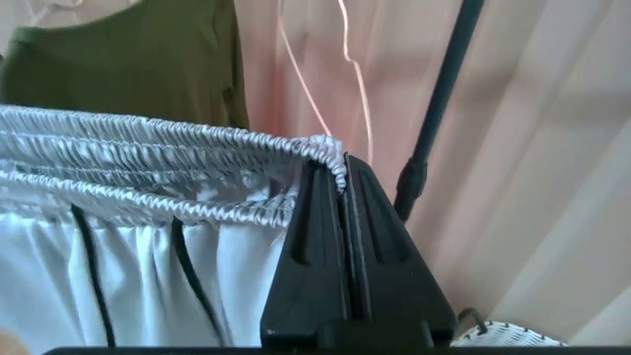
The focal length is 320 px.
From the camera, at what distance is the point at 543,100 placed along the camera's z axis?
578 mm

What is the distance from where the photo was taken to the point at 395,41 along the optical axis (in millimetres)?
584

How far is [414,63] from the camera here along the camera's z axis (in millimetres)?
596

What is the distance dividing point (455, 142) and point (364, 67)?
24.8cm

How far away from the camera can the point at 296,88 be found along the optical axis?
0.679 meters

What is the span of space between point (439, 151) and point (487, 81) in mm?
165

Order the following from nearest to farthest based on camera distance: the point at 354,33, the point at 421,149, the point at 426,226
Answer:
the point at 421,149 < the point at 354,33 < the point at 426,226

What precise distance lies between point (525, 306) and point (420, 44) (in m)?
0.607

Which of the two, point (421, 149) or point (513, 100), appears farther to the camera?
point (513, 100)

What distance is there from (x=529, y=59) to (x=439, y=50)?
6.05 inches

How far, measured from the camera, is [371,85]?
0.640 m

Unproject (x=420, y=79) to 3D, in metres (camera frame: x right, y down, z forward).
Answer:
(0.203, -0.189, 0.609)

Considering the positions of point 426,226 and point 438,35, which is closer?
point 438,35

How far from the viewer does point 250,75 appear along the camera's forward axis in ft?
2.300

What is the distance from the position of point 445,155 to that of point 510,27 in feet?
0.861

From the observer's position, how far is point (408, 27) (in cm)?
56.4

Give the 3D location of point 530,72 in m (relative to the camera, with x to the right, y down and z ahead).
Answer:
(0.385, -0.188, 0.563)

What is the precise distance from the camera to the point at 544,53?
0.540 meters

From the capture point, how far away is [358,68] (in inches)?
24.42

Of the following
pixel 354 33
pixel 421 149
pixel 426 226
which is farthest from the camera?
pixel 426 226

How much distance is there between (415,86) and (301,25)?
248 mm

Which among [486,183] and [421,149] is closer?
[421,149]

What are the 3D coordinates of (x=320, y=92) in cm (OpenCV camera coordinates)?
(1.4, -18.0, 67.1)
